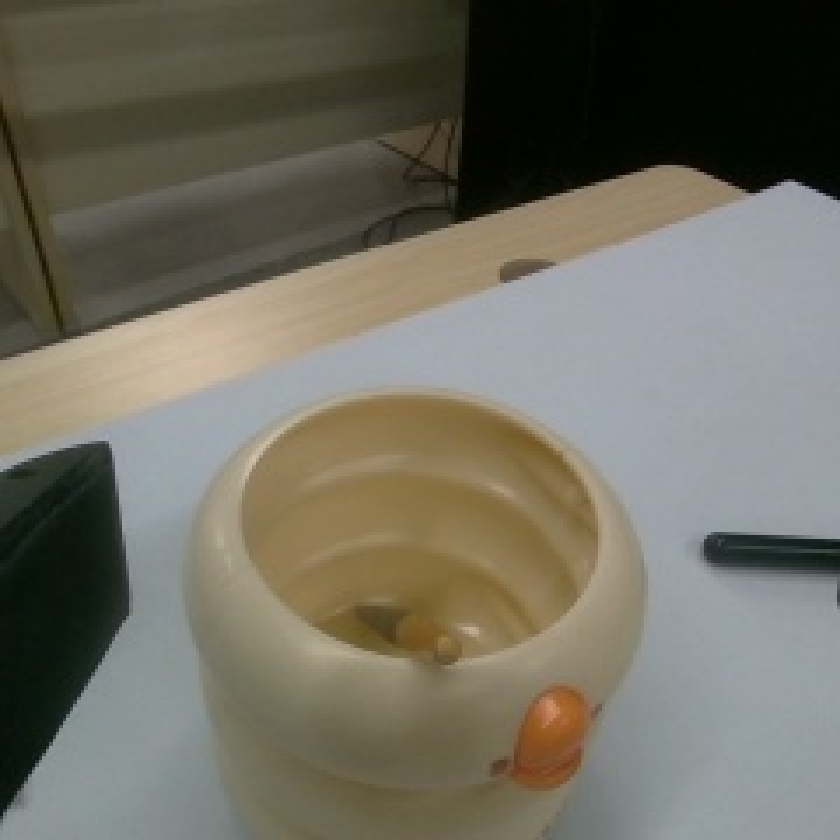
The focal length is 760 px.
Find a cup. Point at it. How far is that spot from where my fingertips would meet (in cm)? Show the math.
Where the fingertips would meet: pixel (472, 469), depth ≈ 11.4 cm
Cup: pixel (414, 572), depth ≈ 23.3 cm
Ahead = object depth − fingertip depth = 23.3 − 11.4 = 11.9 cm
Right of the fingertips ≈ -0.8 cm
Down from the fingertips ≈ 3.9 cm
Straight-line distance = √(ahead² + right² + down²) = √(11.9² + (-0.8)² + 3.9²) = 12.5 cm
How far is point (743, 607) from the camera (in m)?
0.274
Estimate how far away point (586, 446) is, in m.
0.334
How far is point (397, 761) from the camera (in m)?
0.139
